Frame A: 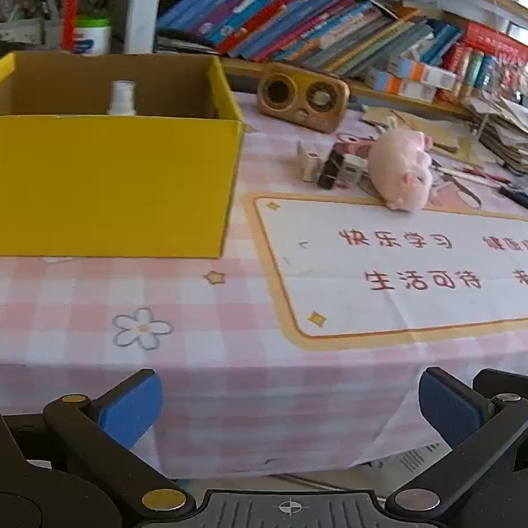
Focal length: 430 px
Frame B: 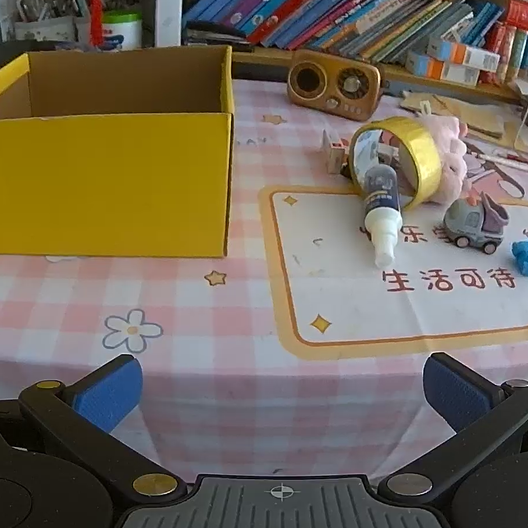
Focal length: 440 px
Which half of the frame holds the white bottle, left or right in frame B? right
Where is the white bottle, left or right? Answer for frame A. left
